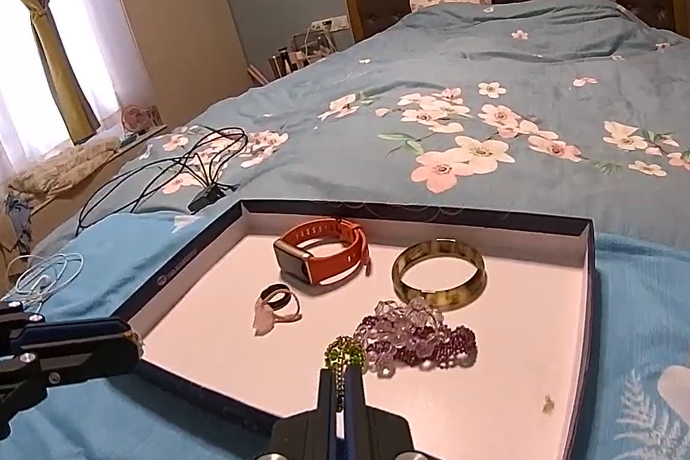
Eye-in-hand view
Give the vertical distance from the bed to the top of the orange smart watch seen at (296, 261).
24 mm
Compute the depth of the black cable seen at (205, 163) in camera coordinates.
957 mm
